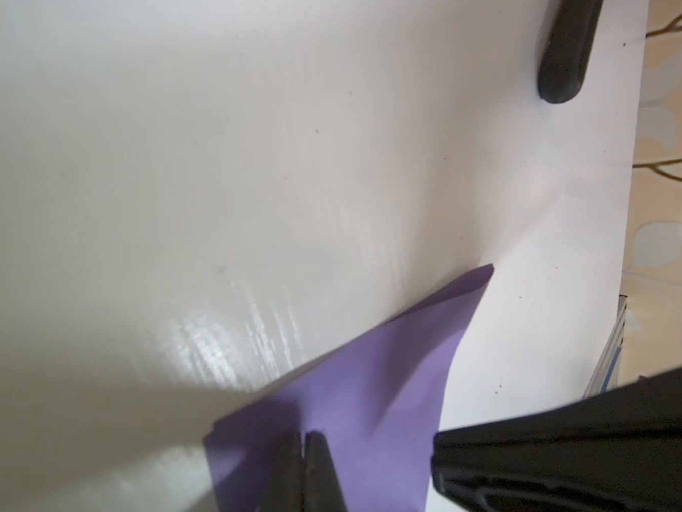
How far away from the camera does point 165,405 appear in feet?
0.23

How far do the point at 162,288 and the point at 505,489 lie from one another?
114mm

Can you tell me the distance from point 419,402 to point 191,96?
0.13 m

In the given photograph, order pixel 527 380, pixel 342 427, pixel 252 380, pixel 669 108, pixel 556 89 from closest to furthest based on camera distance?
pixel 252 380
pixel 342 427
pixel 556 89
pixel 527 380
pixel 669 108

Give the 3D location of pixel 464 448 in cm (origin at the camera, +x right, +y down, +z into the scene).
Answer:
(3.8, 5.7, 11.1)

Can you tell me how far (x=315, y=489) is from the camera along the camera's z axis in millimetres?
72

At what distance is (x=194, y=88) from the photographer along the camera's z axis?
63mm

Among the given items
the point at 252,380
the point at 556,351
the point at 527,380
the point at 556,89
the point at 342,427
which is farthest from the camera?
the point at 556,351

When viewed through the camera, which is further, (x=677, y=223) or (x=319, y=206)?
(x=677, y=223)

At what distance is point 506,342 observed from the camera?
213 millimetres

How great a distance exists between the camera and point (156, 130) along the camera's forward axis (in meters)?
0.06

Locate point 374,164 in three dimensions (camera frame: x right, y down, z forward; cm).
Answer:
(0.9, -2.6, 10.4)

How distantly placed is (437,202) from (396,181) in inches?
1.08

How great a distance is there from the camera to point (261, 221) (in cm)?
7.9

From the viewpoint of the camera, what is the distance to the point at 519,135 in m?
0.18

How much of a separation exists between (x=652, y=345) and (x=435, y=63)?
2.165 feet

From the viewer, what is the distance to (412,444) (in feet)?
0.47

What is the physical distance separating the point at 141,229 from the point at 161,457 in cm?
4.7

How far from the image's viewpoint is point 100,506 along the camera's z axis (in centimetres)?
6.2

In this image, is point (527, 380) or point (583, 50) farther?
point (527, 380)

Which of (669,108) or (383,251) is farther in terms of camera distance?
(669,108)

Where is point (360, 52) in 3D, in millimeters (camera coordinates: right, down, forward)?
(5, -52, 93)

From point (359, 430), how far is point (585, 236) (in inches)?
11.57
